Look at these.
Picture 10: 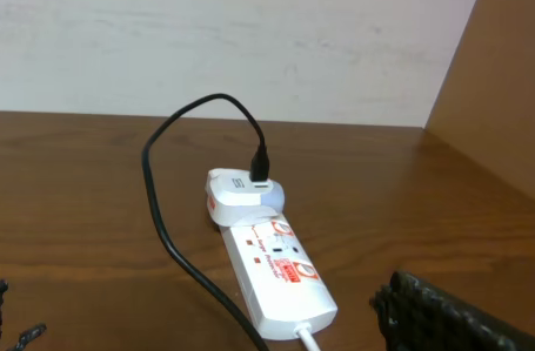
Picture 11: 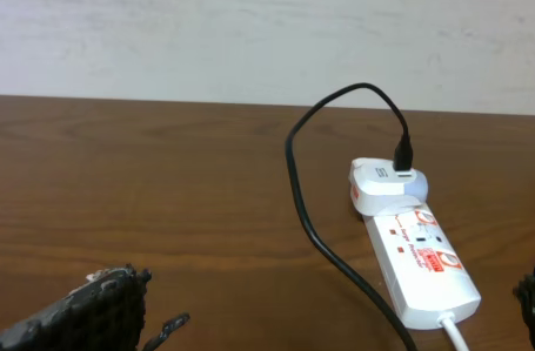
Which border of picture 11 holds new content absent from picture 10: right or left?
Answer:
left
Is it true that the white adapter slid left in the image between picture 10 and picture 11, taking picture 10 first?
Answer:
no
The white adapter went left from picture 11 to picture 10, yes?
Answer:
yes
